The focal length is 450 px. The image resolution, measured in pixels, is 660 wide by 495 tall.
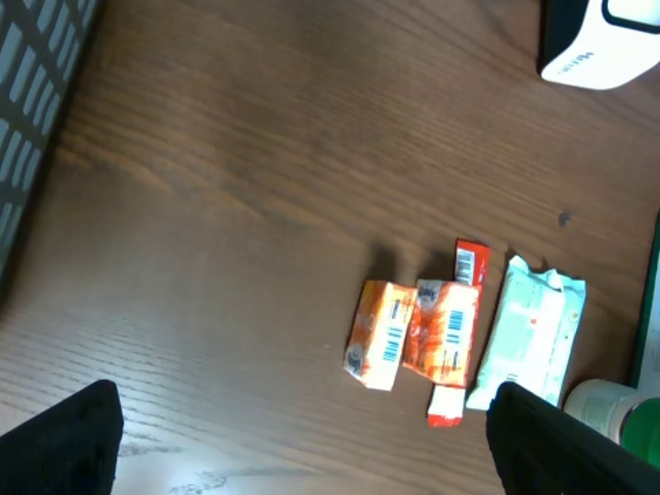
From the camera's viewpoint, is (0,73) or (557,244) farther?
(557,244)

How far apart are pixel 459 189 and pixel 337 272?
0.434 feet

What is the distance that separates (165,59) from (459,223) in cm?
27.3

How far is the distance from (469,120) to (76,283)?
346 millimetres

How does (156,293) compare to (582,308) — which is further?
(582,308)

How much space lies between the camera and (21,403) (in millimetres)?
295

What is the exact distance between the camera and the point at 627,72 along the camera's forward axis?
0.406m

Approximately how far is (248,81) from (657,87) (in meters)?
0.406

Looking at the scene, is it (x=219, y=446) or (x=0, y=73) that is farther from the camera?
(x=219, y=446)

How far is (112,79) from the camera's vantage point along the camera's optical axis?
31.8 cm

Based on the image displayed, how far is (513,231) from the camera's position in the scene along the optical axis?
0.409 metres

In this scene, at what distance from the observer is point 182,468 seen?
324 mm

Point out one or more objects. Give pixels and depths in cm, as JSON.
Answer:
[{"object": "table", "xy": [272, 165], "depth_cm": 35.0}]

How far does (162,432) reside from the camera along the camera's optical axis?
1.054 ft

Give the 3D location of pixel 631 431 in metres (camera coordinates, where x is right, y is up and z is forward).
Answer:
(0.231, -0.141, 0.355)

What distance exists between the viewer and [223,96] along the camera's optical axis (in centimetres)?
34.0

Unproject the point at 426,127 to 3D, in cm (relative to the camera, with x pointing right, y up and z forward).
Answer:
(8.2, 10.3, 38.8)

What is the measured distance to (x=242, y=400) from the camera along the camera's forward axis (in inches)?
13.31
